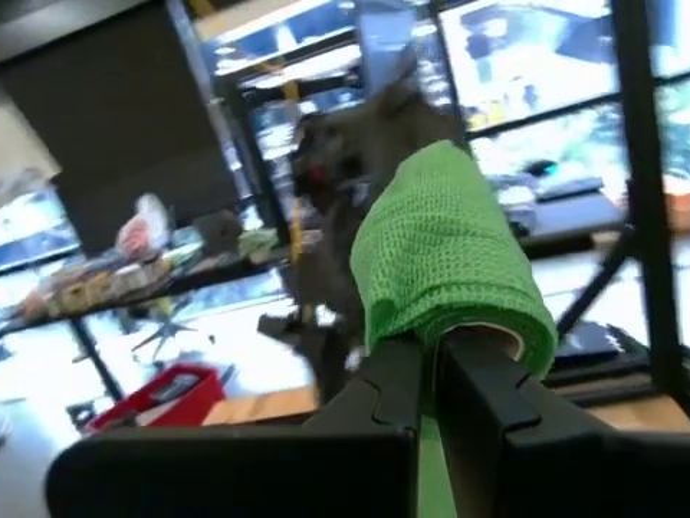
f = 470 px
**Depth ordering question: the green weave located at (450,252) in front of pixel (263,448) relative to the camera? Reply YES or NO.**
NO

**Checking: how far is pixel (377,255) from my camera right now? In cm, please.**
11.6

**What is the Euclidean distance between the green weave located at (450,252) and pixel (529,233)? In cm, please.**
90.7

**Please compare pixel (529,233) and pixel (177,97) and say which is nearer to the camera.**
pixel (529,233)

**Which is nearer to the camera, would you say: pixel (519,124) or pixel (598,222)?**
pixel (598,222)

**dist pixel (598,222) to pixel (177,97)? In cm, please.**
325.7

**Camera distance of pixel (239,278)? In cm, please.**
206.7

**Distance, pixel (519,124) to pixel (263,448)? In cm, please.**
341.1

